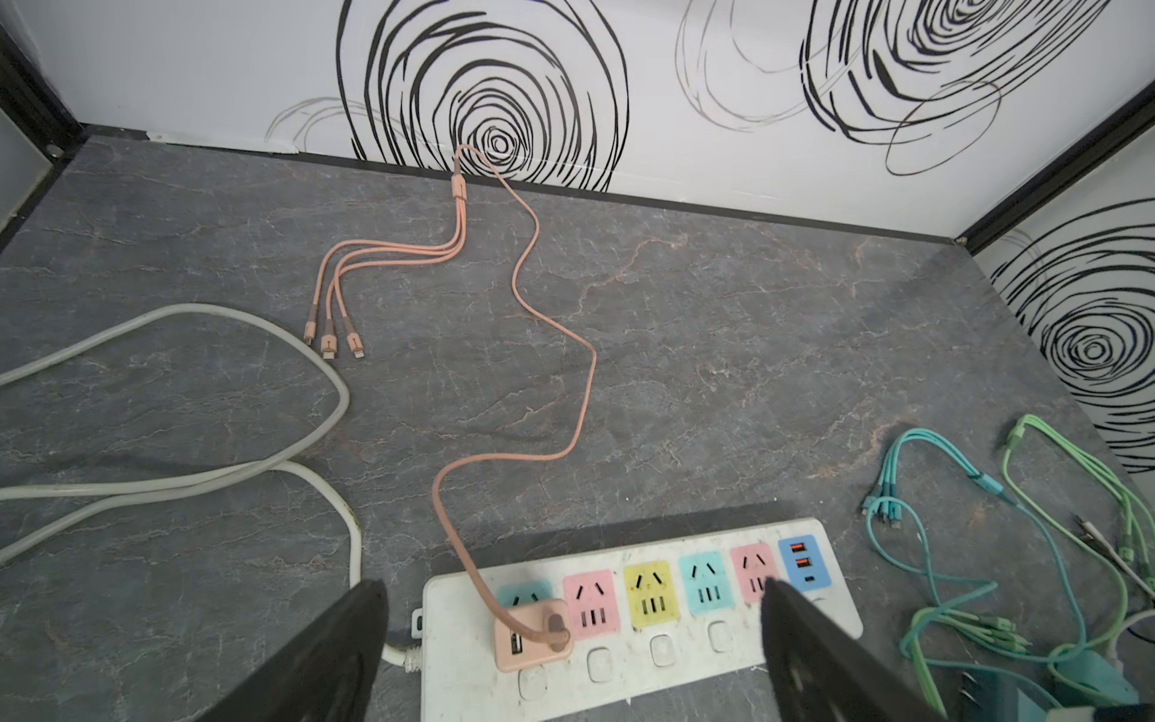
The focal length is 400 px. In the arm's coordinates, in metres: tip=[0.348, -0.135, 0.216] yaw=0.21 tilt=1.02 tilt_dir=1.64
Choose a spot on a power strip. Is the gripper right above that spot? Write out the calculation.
Power strip: at (663, 603)
Where the gripper would land: (509, 616)
Error right in the image ≈ 0.106 m
Error up in the image ≈ 0.007 m
Image right, in the arm's axes = (cos(yaw), sin(yaw)) = (cos(0.21), sin(0.21)) = (0.978, 0.208)
Image up, in the arm's axes = (-sin(yaw), cos(yaw)) = (-0.208, 0.978)
Move = error right × image right + error up × image up = 0.106 × (0.978, 0.208) + 0.007 × (-0.208, 0.978) = (0.102, 0.029) m
Target = tip + move = (0.348, -0.135) + (0.102, 0.029) = (0.450, -0.106) m
Length of the move = √(0.102² + 0.029²) = 0.106 m
Lined up (within 0.02 m)? 0.106 ≥ 0.02, so no
